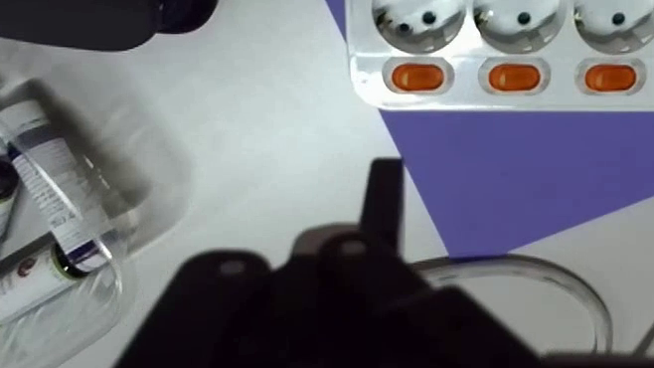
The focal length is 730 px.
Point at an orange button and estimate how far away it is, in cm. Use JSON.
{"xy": [608, 78], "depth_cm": 31.5}
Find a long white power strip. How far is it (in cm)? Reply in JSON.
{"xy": [603, 25], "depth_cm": 32.2}
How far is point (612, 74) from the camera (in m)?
0.315
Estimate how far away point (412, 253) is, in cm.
38.9
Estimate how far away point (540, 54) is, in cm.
31.0
